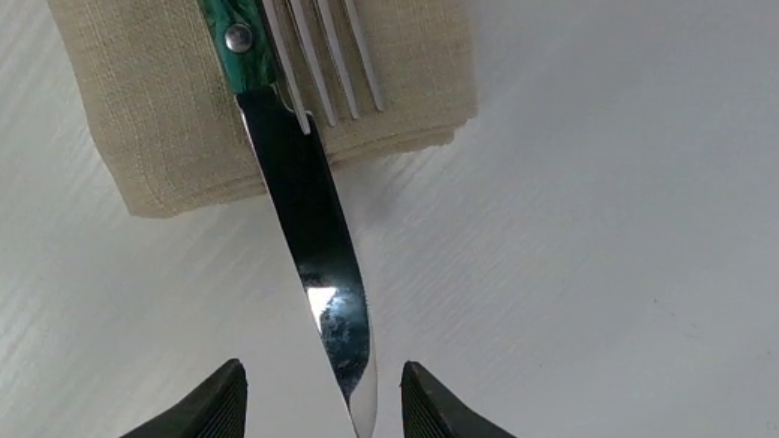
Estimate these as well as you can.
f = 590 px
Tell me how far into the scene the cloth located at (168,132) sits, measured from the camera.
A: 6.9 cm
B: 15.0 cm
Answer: B
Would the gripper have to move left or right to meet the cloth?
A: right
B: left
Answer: B
